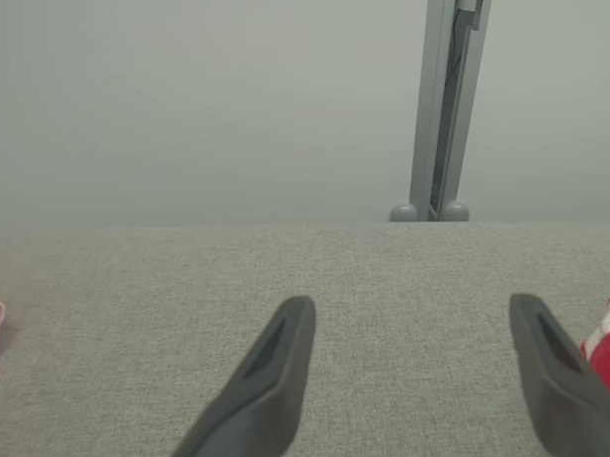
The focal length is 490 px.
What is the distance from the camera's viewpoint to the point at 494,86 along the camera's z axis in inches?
23.92

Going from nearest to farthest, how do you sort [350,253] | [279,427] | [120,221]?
[279,427] < [350,253] < [120,221]

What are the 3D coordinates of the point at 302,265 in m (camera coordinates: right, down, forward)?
(-0.001, 0.025, 0.339)

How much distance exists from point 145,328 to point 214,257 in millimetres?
81

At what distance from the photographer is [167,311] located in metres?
0.300

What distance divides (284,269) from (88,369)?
4.90 inches

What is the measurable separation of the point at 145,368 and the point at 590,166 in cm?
64.4

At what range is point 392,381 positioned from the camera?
0.233 m

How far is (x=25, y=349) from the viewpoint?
0.915 ft

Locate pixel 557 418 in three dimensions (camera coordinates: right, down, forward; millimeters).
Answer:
(40, 31, 70)

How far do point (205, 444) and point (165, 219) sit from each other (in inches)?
26.64

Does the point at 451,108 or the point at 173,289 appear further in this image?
the point at 451,108

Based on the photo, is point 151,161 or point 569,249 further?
point 151,161

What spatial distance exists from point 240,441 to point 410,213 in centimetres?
64.7

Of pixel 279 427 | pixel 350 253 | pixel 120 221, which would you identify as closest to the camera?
pixel 279 427

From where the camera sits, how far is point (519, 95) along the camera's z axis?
1.995 ft

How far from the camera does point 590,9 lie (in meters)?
0.546

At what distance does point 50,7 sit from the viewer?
599 mm

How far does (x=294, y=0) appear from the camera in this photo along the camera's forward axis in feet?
1.882

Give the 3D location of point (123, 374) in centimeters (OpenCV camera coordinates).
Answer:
(-8.6, 7.1, 25.5)

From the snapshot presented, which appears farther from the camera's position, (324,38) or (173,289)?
(324,38)

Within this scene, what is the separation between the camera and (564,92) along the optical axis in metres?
0.599

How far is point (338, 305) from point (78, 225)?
0.549 meters
